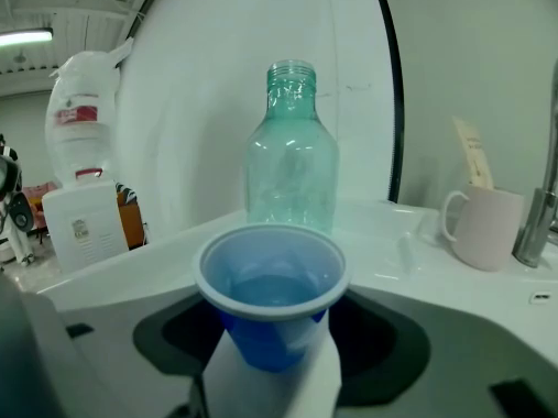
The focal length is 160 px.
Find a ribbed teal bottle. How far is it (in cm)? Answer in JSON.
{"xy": [293, 158], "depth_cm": 18.2}
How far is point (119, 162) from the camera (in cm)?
166.5
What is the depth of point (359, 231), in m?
0.245
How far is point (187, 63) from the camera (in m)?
0.501
